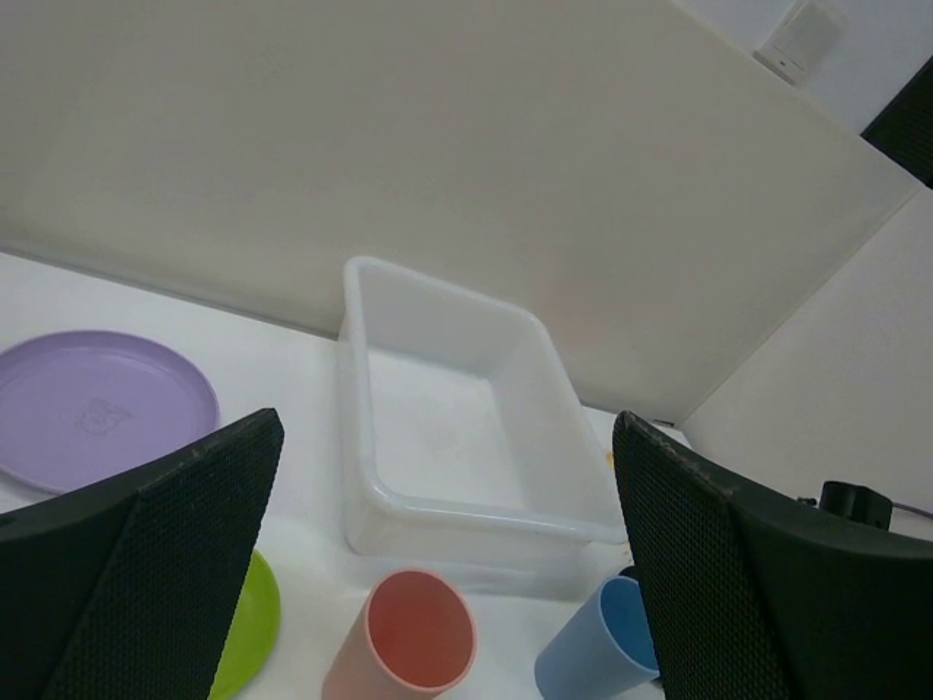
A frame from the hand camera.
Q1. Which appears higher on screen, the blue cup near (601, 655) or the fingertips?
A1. The fingertips

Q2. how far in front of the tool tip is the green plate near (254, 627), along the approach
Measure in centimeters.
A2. 3.9 cm

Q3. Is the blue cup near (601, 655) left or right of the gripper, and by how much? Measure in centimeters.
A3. Right: 12.1 cm

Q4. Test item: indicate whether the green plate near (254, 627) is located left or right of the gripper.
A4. Left

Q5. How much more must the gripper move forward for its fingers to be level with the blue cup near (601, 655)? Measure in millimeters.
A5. 29 mm

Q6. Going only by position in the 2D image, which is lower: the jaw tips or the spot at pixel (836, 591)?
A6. The spot at pixel (836, 591)

